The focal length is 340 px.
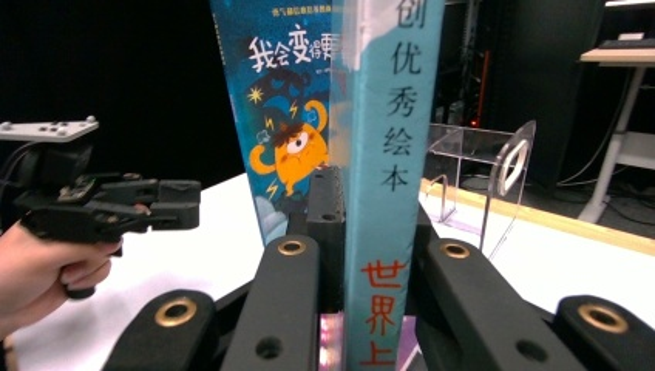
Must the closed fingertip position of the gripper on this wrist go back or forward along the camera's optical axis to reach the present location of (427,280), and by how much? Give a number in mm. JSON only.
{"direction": "back", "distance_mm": 36}

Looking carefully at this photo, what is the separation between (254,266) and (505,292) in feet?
1.216

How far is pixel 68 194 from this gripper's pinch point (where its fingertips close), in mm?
261

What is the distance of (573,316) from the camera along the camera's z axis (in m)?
0.057

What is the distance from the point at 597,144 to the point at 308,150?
1.733m

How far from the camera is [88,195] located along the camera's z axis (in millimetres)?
278

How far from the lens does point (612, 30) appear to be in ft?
4.455

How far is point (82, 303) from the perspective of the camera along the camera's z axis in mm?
370

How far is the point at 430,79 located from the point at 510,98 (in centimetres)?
190.3

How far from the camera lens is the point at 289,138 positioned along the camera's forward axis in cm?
40.6

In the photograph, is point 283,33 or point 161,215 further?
point 283,33

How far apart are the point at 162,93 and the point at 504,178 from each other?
1053 mm

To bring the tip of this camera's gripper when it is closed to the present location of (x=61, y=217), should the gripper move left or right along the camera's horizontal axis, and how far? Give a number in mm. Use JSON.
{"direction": "left", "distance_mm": 209}

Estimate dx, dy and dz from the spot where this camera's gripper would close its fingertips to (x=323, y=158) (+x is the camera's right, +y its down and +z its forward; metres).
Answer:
(-0.013, -0.043, 0.338)

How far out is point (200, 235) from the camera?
18.77 inches

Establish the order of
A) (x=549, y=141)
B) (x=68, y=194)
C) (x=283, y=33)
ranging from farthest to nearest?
(x=549, y=141) > (x=283, y=33) > (x=68, y=194)

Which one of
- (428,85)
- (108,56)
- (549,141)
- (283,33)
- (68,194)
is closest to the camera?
(428,85)

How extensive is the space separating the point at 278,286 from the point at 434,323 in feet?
0.122

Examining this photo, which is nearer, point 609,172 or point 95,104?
point 95,104

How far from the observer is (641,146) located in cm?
142.3

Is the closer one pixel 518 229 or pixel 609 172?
pixel 518 229

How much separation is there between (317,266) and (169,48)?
117.8cm

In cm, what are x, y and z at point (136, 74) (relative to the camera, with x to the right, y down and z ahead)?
(-57.1, -33.2, 100.4)

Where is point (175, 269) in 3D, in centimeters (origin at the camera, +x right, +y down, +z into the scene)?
(-18.6, 10.4, 41.2)

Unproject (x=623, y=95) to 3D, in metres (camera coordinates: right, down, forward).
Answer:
(1.239, -0.377, 1.392)

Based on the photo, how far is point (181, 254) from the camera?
1.443ft

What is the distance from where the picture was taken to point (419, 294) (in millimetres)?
80
